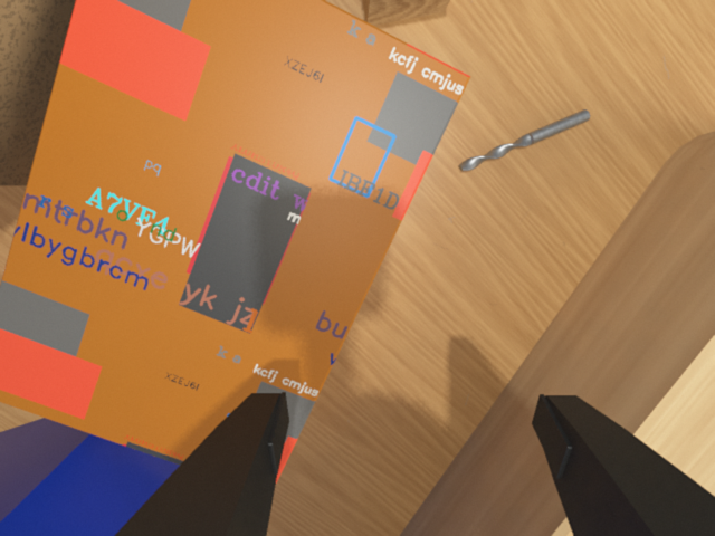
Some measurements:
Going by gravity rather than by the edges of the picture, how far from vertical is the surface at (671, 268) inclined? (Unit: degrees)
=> Approximately 0 deg
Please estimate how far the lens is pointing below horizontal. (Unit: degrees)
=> Approximately 77 deg
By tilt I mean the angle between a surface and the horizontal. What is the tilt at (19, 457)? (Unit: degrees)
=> Approximately 90 deg
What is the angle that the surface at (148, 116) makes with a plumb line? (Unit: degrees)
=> Approximately 90 deg
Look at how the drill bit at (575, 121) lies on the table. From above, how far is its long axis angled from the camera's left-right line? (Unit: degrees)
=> Approximately 23 deg
